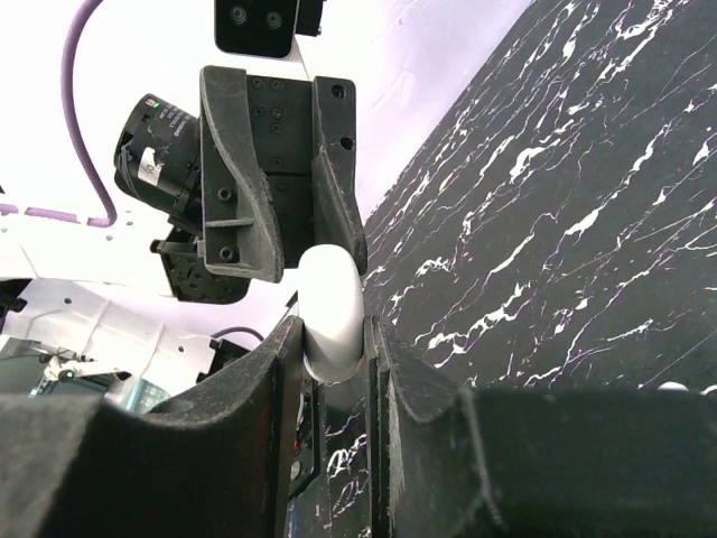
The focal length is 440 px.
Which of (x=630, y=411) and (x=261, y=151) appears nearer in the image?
(x=630, y=411)

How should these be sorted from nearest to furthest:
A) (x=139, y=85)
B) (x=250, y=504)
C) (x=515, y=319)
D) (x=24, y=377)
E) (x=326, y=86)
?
(x=250, y=504) → (x=326, y=86) → (x=515, y=319) → (x=139, y=85) → (x=24, y=377)

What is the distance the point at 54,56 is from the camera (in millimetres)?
588

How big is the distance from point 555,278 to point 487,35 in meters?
0.46

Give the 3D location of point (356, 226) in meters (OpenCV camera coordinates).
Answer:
(-0.001, -0.019, 0.179)

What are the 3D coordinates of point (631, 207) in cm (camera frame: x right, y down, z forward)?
(18.5, -4.4, 29.7)

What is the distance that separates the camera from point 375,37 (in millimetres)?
618

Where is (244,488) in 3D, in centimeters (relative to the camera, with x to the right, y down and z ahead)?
(-1.6, 3.1, 6.2)

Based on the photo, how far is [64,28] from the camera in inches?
22.57

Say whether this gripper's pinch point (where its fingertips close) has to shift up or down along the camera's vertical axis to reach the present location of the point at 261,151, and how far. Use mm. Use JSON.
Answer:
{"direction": "up", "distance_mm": 80}

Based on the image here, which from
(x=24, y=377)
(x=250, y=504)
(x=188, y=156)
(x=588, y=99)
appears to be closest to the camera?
(x=250, y=504)

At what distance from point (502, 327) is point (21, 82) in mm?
703

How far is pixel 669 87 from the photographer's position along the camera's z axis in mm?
319

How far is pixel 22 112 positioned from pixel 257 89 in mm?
600

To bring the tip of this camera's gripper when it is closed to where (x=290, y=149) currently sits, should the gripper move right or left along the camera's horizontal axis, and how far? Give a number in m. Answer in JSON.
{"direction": "left", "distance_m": 0.028}

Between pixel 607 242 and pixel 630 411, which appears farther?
pixel 607 242

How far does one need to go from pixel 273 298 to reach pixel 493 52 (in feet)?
1.82

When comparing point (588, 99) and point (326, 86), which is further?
point (588, 99)

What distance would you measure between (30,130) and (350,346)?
0.73 meters

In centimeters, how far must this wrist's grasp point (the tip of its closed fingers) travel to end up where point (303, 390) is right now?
46.2

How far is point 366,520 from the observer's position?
0.37 meters

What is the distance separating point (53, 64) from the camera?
1.946 feet

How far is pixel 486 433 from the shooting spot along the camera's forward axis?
3.6cm

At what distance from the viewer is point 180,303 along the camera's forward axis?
818 mm

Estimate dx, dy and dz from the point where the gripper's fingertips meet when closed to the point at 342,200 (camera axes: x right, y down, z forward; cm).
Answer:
(0.1, -4.8, 4.1)

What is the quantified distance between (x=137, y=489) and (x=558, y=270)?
33.3cm

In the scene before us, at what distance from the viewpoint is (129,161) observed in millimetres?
284
